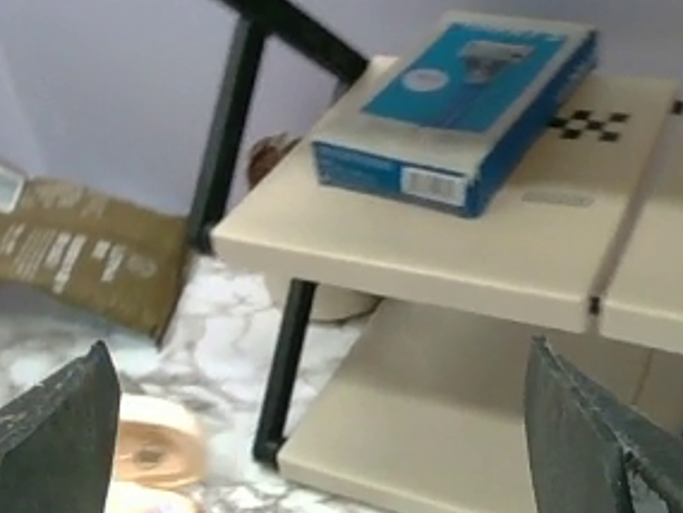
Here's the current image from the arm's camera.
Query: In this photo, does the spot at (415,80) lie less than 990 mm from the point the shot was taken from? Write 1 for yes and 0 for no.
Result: 1
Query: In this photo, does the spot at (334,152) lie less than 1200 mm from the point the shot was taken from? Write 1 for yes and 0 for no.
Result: 1
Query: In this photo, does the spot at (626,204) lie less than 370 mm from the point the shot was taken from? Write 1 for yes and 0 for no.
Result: 0
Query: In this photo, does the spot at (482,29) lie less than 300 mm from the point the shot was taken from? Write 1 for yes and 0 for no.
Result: 0
